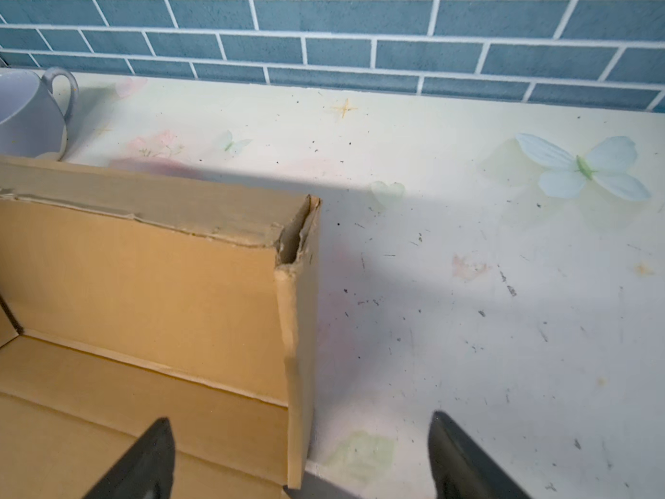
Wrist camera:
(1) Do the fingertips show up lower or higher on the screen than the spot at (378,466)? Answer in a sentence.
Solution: In the picture, the fingertips appear higher than the spot at (378,466).
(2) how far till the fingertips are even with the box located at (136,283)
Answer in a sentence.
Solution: The approach depth from the fingertips to the box located at (136,283) is about 12 cm.
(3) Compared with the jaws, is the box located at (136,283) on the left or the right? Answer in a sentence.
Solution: Horizontally, the box located at (136,283) is offset from the gripper to the left.
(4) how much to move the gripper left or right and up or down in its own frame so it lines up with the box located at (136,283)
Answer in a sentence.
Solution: The alignment correction needed for the box located at (136,283) in the end effector's frame is 11 cm left and 3 cm down.
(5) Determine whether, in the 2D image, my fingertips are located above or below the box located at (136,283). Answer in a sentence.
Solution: The fingertips appear below the box located at (136,283) in the 2D image.
